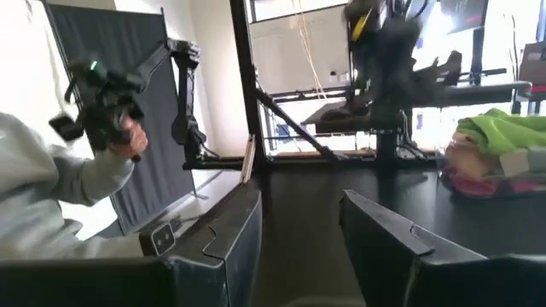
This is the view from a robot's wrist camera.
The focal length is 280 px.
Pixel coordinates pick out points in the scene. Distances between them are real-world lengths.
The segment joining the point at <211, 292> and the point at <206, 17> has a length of 3874 mm.
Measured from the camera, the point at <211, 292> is 51 mm away.
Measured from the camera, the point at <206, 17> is 3409 mm away.
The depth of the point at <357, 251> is 89 mm.
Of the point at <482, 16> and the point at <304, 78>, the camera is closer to the point at <482, 16>.
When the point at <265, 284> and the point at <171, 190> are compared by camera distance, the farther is the point at <171, 190>.
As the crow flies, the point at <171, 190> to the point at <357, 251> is 2986 mm.
